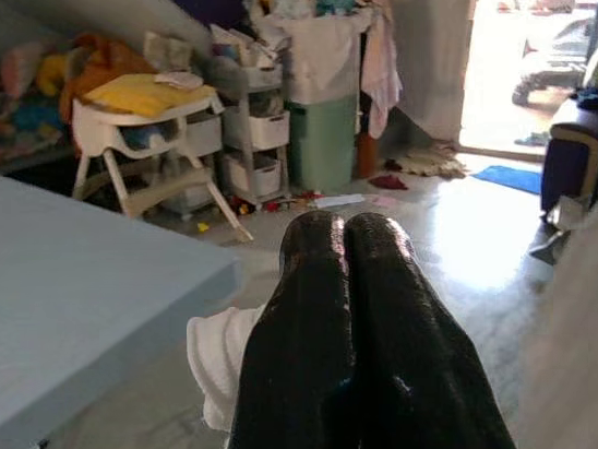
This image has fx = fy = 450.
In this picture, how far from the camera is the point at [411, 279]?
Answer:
0.070 m.
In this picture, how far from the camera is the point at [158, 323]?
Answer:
0.465 m.
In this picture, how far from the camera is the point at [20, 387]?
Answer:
0.379 m.
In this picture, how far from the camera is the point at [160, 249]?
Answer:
0.574 m.
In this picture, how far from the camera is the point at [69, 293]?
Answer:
0.494 m.
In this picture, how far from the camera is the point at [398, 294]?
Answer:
0.067 m.
